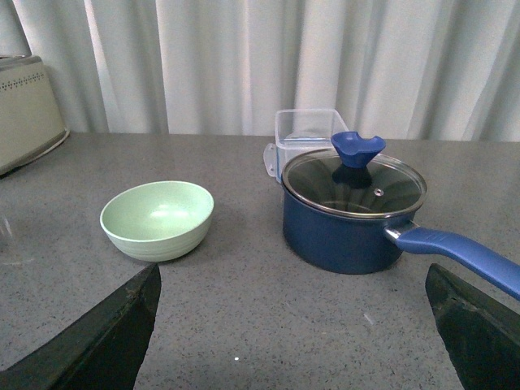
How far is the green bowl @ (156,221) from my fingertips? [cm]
38.2
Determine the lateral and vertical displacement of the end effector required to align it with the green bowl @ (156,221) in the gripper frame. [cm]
15.4 left, 18.3 down
